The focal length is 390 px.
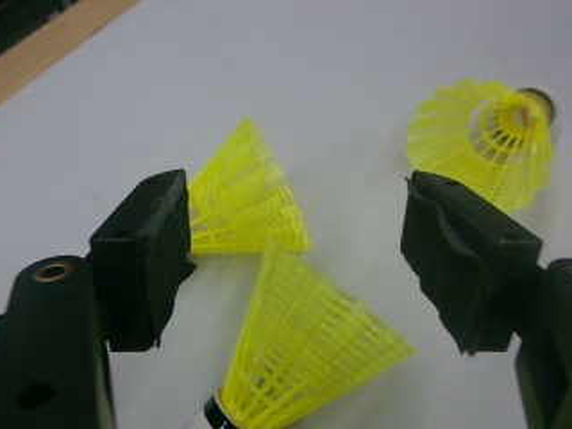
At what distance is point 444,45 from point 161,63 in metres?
0.20

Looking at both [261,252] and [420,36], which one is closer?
[261,252]

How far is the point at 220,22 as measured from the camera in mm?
313

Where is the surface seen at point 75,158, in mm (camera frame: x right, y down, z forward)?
(-133, -36, 240)

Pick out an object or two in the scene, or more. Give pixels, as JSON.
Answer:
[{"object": "yellow shuttlecock", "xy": [308, 344]}]

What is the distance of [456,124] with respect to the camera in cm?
20.1

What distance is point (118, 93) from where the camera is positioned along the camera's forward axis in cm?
27.2

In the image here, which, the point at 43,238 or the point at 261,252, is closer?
the point at 261,252

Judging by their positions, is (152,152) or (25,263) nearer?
(25,263)

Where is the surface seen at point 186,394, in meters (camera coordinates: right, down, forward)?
(-0.041, 0.074, 0.159)

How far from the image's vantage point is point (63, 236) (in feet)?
0.68

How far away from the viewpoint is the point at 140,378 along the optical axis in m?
0.16

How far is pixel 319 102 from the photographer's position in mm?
249

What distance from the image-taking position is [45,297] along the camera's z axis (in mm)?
62

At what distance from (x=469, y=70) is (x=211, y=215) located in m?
0.20

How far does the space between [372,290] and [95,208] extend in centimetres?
15.7

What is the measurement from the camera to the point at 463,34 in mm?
277

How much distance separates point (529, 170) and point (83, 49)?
325mm
